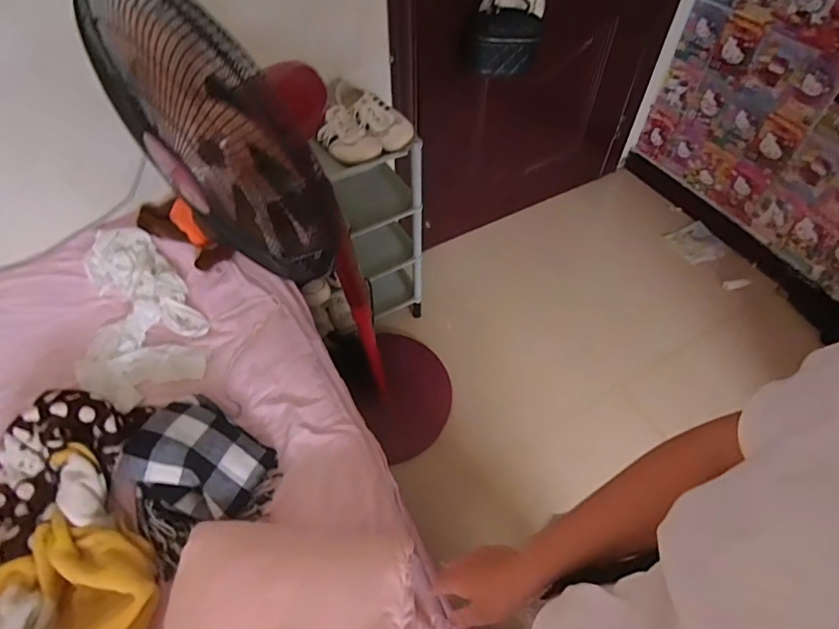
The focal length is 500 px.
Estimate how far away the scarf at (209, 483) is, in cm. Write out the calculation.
Edge pixels: (144, 538), (274, 449)
True span ~ 27.3 cm
Span in the image = sqrt((274 - 144)**2 + (538 - 449)**2) = 158 px
Distance from the camera = focal length * true span / span in the image = 500 * 27.3 / 158 = 86.4 cm
